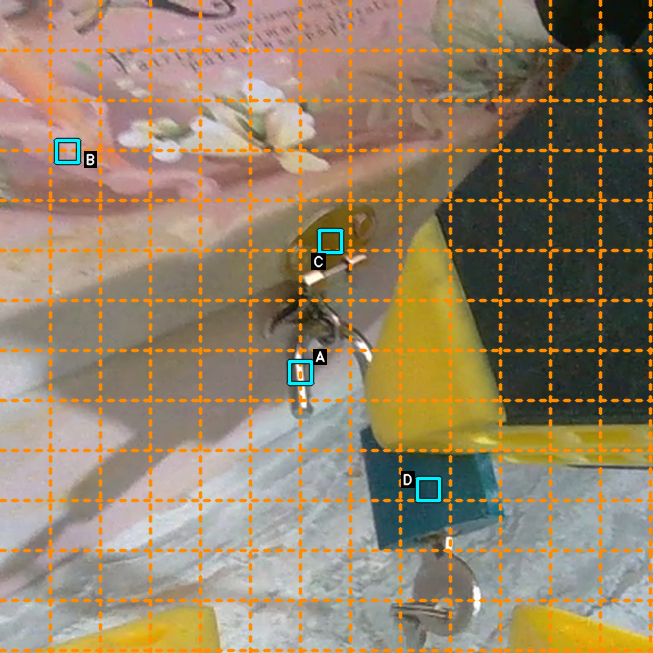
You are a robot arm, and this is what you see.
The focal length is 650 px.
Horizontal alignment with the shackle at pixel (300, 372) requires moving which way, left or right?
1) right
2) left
2) left
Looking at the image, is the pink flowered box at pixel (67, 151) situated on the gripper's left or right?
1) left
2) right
1) left
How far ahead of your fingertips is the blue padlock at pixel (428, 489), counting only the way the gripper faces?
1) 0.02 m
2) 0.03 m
2) 0.03 m
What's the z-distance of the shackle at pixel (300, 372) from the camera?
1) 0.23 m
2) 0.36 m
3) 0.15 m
3) 0.15 m
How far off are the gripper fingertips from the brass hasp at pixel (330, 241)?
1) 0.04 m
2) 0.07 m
2) 0.07 m
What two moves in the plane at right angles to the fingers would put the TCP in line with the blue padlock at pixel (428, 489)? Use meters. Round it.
Right 0.01 m and up 0.01 m.
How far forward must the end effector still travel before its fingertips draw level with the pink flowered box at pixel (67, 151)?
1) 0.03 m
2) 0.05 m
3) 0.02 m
2) 0.05 m
